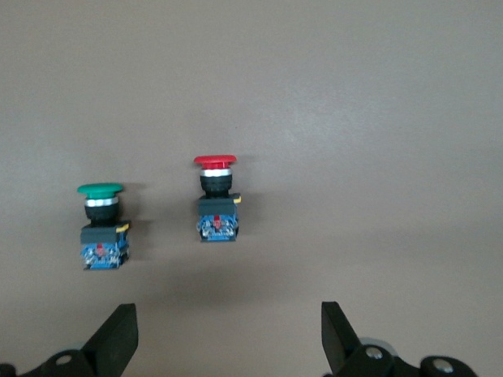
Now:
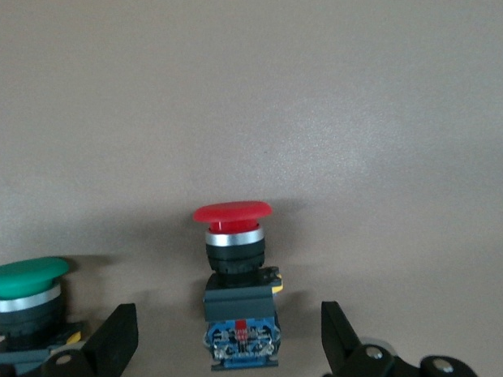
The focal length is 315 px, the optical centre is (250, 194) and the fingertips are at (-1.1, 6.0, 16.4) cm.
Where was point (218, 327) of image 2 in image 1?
[205, 219]
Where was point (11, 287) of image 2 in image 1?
[95, 192]
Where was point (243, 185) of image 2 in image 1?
[223, 145]
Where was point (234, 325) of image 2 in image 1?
[213, 218]
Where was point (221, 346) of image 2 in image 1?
[206, 229]
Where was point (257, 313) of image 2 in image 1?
[225, 212]
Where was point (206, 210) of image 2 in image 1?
[200, 158]
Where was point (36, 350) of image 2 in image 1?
[108, 228]
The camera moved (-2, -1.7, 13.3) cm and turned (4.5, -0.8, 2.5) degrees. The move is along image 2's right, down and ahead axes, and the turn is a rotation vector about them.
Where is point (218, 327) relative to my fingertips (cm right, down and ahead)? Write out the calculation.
Match in image 1: (205, 219)
Lens distortion: small
Corrected for the turn = (205, 219) rotated by (-4.5, 0.8, -2.5) degrees = (211, 246)
Shift in y = 246 - 327 = -81 px
Pixels from centre = 246 - 194 = 52 px
Depth = (focal length * move down - pixels from centre * move ahead) / shift = (315 * (-1.7) - 52 * 13.3) / (-81) = (-535.5 - 691.6) / (-81) = -1227.1 / (-81) = 15.1 cm
Right of the camera = (x - centre x) * depth / focal length = (218 - 250) * 15.1 / 315 = -1.5 cm
Down from the camera = (y - centre y) * depth / focal length = (327 - 194) * 15.1 / 315 = 6.4 cm
Offset = (right, down, depth) - fingertips = (-1.5, 6.4, 15.1) - (-1.1, 6.0, 16.4) = (-0.4, 0.4, -1.3) cm
Would closing now pinch that exact spot? yes
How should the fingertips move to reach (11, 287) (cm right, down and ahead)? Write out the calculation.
Match in image 1: (95, 192)
Lens distortion: small
Corrected for the turn = (95, 192) rotated by (-4.5, 0.8, -2.5) degrees = (101, 223)
Shift in x = 101 - 11 = 90 px
Pixels from centre = 101 - 250 = -149 px
Depth = (focal length * move right - pixels from centre * move ahead) / shift = (315 * (-2) - (-149) * 13.3) / 90 = (-630 - (-1981.7)) / 90 = 1351.7 / 90 = 15.0 cm
Right of the camera = (x - centre x) * depth / focal length = (11 - 250) * 15.0 / 315 = -11.4 cm
Down from the camera = (y - centre y) * depth / focal length = (287 - 194) * 15.0 / 315 = 4.4 cm
Offset = (right, down, depth) - fingertips = (-11.4, 4.4, 15.0) - (-1.1, 6.0, 16.4) = (-10.3, -1.6, -1.4) cm
Would closing now pinch that exact spot? no
